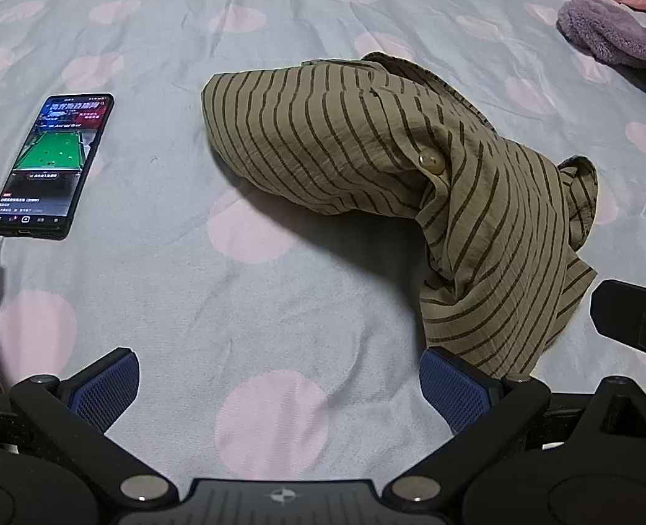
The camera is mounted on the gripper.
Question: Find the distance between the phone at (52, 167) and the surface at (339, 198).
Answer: Close to 24.3 cm.

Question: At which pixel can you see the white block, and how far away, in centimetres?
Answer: This image doesn't seem to have a white block in it.

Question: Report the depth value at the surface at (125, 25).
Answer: About 47.2 cm.

